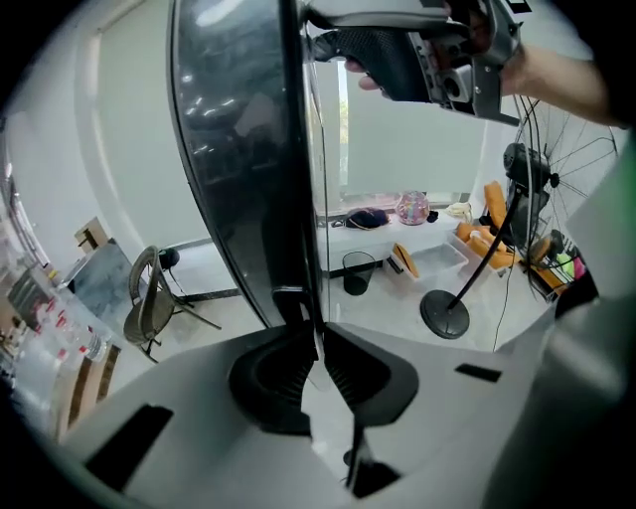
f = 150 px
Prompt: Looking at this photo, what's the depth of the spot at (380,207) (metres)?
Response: 1.262m

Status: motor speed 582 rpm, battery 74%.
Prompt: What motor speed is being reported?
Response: The reported motor speed is 582 rpm.

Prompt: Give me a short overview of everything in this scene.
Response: A gripper with black jaws reaches toward a tall, glossy black panel in a bright room, while a hand holds another device with a black grip at the top. Behind it are pale window coverings, a chair and a table with bottles on the left. On the right are a standing fan, a clear plastic bin and some orange items.

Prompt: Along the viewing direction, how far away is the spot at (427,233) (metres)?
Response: 1.130m

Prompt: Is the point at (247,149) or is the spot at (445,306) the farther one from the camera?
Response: The spot at (445,306)

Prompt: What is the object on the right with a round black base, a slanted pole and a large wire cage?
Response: It is a standing fan.

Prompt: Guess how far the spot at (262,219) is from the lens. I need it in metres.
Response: 0.080m

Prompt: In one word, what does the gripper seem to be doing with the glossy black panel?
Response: Grasping

